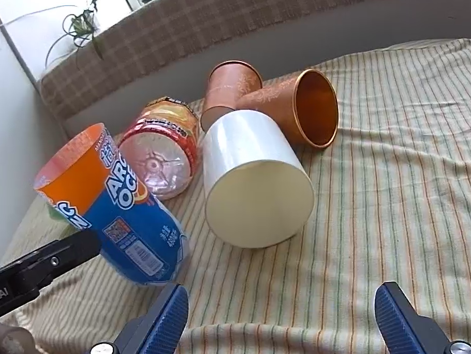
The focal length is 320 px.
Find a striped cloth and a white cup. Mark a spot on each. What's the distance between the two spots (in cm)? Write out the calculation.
Striped cloth: at (456, 186), depth: about 20.5 cm
White cup: at (260, 198), depth: about 20.5 cm
Gap in the image plane: about 13.9 cm
Depth gap = 20.5 - 20.5 = 0.0 cm
Total distance = sqrt(gap in the image plane^2 + depth gap^2) = sqrt(13.9^2 + 0.0^2) = 13.9 cm
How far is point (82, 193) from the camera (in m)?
0.167
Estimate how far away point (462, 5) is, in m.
0.412
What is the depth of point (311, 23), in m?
0.481
